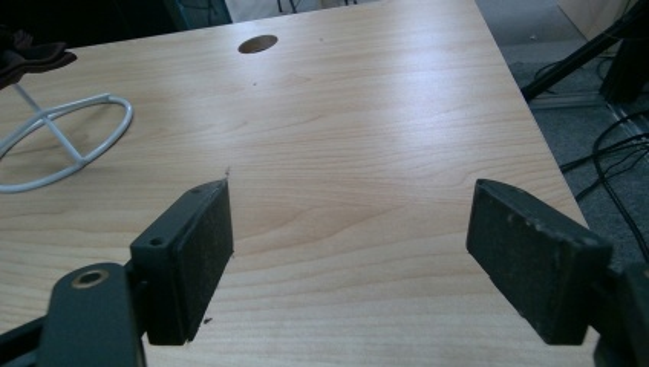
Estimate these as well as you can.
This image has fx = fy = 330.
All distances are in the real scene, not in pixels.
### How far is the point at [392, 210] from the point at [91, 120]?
32.8 cm

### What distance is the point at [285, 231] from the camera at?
19.6 cm

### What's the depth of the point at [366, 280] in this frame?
16.5 cm

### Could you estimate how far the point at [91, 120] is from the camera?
34.2 cm

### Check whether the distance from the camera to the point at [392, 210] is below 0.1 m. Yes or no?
No

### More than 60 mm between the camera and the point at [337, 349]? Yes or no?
Yes

